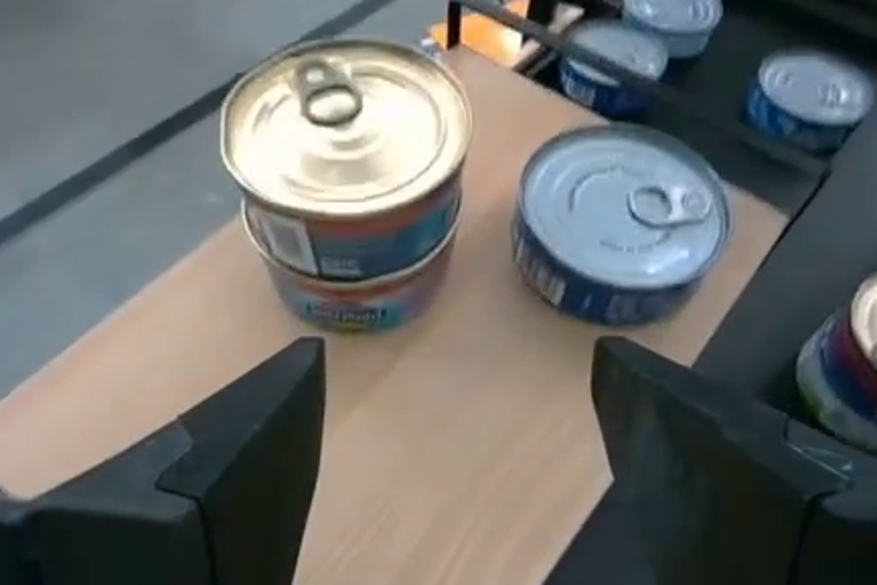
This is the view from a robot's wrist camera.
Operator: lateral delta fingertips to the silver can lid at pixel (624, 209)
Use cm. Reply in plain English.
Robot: Lining my fingers up with the silver can lid at pixel (624, 209) takes a sideways move of 8 cm to the right.
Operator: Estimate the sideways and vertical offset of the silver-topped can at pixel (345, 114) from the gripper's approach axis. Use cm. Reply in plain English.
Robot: To center the silver-topped can at pixel (345, 114) on the tool axis, the gripper moves 3 cm to the left and 2 cm up.
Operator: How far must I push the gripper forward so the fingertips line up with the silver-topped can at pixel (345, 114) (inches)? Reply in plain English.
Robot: Counting only the direction the gripper points, the silver-topped can at pixel (345, 114) is ahead of the jaw tips by 5 in.
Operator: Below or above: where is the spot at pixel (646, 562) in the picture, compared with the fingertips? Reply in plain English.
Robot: The spot at pixel (646, 562) appears below the fingertips in the picture.
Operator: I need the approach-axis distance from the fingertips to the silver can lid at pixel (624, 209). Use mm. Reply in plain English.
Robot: To be level with the silver can lid at pixel (624, 209), the gripper must still advance 160 mm.
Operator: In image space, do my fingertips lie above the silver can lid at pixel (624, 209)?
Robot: No.
